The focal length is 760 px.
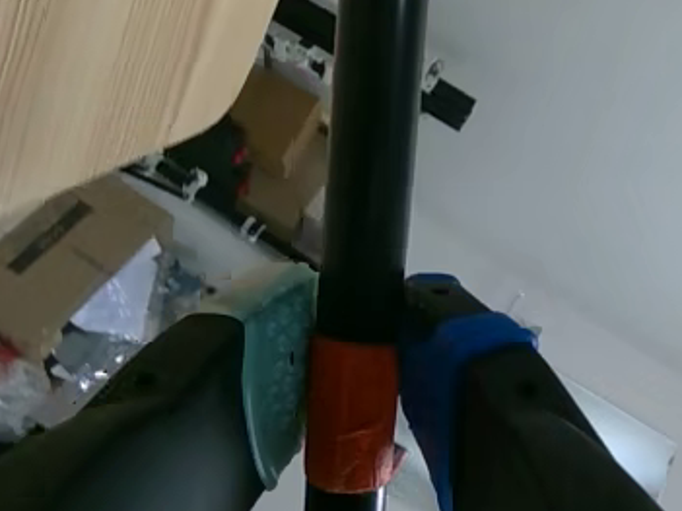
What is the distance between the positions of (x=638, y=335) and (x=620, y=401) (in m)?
0.222

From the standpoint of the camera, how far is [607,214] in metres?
1.872

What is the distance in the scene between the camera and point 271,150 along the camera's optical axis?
211.1 cm

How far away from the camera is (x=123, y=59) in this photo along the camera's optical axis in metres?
0.357

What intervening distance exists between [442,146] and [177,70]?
1.668m

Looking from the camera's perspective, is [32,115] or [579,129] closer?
[32,115]

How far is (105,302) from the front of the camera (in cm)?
186.5

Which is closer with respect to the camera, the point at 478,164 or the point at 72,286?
the point at 72,286

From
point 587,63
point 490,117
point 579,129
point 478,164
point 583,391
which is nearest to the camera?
point 587,63

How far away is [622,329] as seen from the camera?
7.504 feet

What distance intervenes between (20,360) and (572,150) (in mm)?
1346

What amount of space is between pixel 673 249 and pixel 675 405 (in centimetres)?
72.5

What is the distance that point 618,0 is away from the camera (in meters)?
1.342

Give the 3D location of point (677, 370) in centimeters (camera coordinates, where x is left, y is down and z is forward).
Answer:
(-107.1, 36.7, 231.2)

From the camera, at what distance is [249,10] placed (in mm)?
448

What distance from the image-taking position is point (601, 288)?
2.162 m

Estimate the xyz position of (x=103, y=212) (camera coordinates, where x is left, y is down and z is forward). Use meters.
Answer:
(0.559, -0.100, 1.891)

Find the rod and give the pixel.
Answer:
(377,68)
